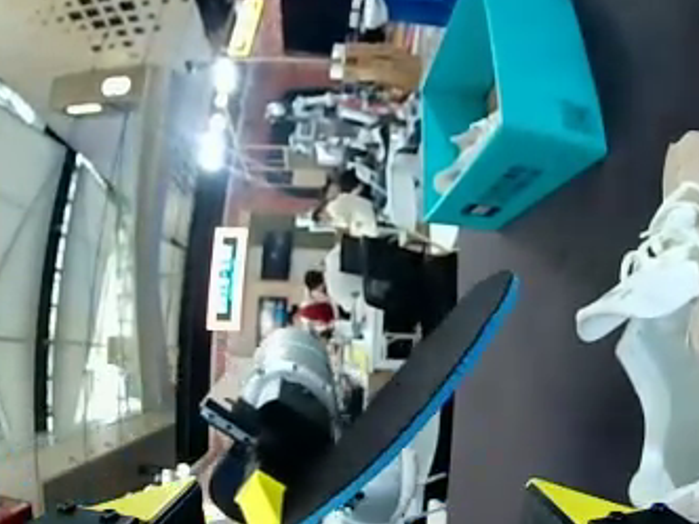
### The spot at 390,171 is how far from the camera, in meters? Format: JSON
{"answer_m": 2.148}

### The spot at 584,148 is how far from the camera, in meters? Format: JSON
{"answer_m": 0.449}

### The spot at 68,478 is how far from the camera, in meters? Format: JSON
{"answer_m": 4.818}

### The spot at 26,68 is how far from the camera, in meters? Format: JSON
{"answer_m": 4.639}

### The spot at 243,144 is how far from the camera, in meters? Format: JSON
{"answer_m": 6.617}

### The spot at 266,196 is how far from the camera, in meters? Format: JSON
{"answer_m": 7.024}

